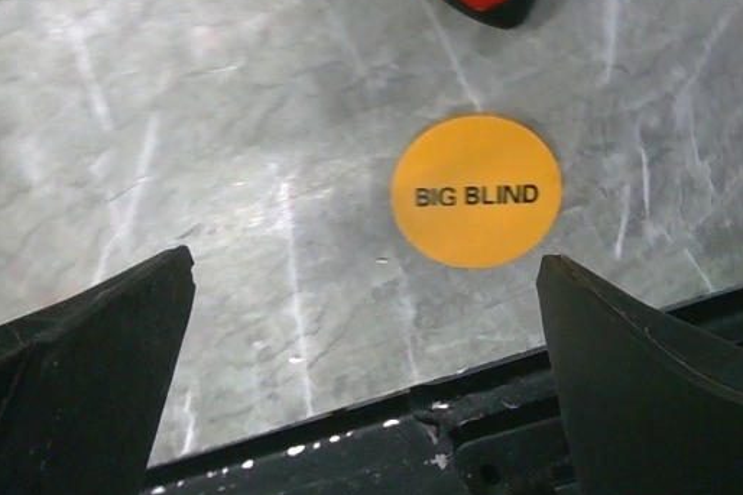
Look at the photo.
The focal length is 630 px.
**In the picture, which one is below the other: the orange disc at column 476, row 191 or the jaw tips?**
The jaw tips.

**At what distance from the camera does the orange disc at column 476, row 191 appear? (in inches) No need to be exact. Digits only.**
7

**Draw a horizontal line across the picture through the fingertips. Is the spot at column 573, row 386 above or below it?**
Below.

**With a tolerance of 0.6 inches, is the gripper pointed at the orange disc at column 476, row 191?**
No.

